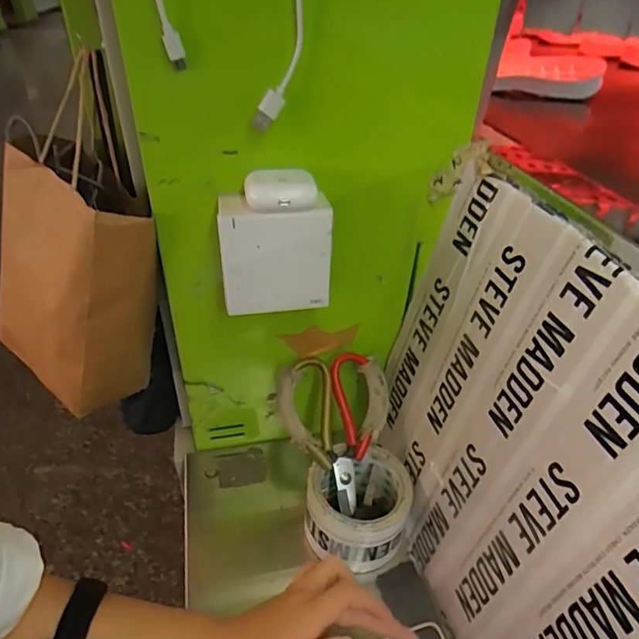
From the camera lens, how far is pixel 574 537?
11.33 inches

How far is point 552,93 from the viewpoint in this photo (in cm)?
58.7

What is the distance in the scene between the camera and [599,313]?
278 millimetres

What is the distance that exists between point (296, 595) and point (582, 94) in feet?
2.05

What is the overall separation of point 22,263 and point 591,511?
469 mm

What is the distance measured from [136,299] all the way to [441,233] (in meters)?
0.27

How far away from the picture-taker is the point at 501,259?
360mm

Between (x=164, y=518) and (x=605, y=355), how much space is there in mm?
1242

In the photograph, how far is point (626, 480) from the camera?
25.7cm

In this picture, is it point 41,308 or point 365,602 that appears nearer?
point 365,602

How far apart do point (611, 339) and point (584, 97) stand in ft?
1.49

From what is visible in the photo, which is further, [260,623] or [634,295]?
[260,623]

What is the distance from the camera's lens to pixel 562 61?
608 mm

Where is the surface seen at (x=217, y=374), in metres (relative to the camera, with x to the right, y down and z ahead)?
(-0.106, 0.057, 0.492)

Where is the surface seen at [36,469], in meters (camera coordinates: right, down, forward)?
(-0.834, 0.440, 1.380)

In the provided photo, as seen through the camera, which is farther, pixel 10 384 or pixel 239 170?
pixel 10 384

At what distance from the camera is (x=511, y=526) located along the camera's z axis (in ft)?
1.11

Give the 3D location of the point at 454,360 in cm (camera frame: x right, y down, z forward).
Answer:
(11.4, 3.5, 41.0)

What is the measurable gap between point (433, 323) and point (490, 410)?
0.10 meters

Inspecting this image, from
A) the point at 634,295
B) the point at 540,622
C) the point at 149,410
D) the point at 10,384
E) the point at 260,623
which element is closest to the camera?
the point at 634,295

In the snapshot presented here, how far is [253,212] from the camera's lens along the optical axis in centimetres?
35.0

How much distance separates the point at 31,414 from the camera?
1685 mm

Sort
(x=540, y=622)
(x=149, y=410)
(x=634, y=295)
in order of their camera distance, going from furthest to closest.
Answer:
1. (x=149, y=410)
2. (x=540, y=622)
3. (x=634, y=295)
